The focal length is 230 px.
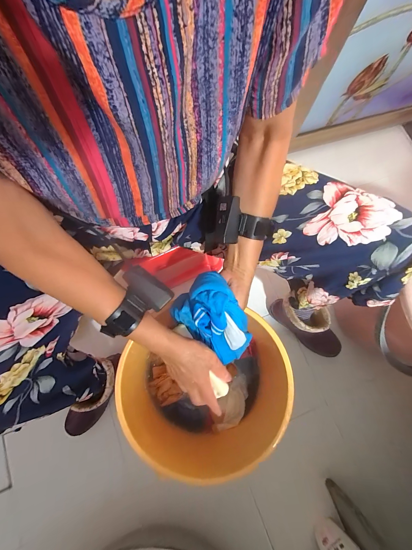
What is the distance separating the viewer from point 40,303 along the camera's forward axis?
33.6cm

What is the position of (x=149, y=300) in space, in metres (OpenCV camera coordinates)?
(-0.077, 0.035, 0.319)

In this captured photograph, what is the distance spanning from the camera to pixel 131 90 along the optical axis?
0.18m

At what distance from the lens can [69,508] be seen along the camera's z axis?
797 millimetres

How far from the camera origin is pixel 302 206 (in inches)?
14.10

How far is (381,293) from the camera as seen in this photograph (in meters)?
0.42

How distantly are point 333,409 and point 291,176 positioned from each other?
0.70m

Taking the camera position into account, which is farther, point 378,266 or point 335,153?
point 335,153

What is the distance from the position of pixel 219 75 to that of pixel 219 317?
10.79 inches

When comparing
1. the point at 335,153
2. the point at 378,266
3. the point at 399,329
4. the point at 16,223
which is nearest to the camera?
the point at 16,223

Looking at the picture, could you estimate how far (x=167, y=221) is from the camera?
0.39m

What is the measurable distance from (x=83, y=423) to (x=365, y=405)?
0.82 meters

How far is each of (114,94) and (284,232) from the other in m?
0.30

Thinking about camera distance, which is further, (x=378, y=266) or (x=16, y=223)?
(x=378, y=266)

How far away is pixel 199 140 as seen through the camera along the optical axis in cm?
25.2

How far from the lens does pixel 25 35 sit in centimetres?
14.2

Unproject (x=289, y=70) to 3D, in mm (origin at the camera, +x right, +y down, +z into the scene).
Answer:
(79, -192, 219)

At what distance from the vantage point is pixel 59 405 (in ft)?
1.37

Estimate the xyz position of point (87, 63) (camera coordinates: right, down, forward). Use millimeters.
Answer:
(-81, -145, 159)

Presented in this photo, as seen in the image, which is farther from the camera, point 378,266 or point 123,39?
point 378,266

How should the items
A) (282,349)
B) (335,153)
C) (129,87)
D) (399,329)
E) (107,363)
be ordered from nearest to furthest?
(129,87)
(282,349)
(399,329)
(107,363)
(335,153)

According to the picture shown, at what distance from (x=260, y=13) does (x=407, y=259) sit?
35.5 centimetres

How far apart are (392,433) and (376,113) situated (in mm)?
1157
